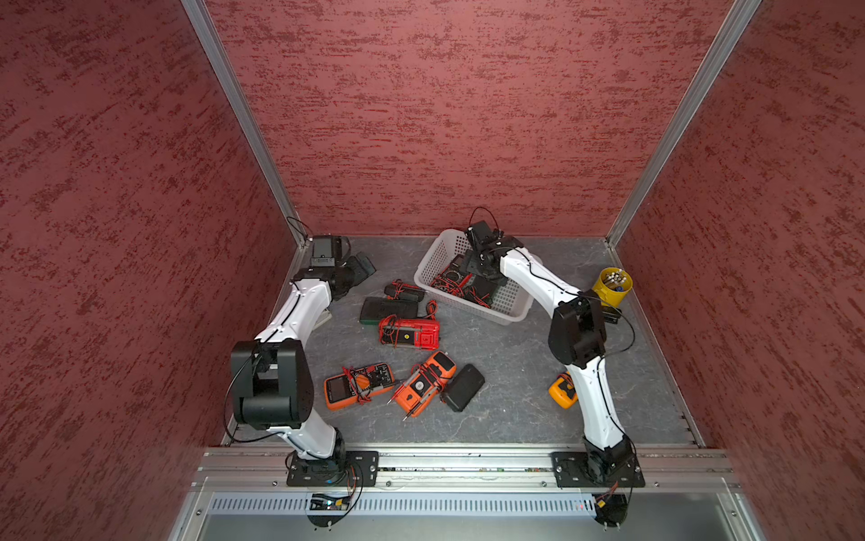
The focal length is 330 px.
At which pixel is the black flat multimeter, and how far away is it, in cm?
(465, 384), 85.6 cm
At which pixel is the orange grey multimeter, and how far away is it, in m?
(348, 388), 0.829 m
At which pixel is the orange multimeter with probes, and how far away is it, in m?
(425, 381), 0.845 m
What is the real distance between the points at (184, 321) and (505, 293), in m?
0.846
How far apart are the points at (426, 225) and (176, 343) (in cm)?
80.7
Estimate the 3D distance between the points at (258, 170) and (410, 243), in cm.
53.8
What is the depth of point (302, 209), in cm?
117.8
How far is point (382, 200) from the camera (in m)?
1.140
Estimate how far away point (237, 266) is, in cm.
89.1
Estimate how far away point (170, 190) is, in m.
0.671
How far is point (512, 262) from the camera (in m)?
0.698
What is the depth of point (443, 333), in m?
0.981
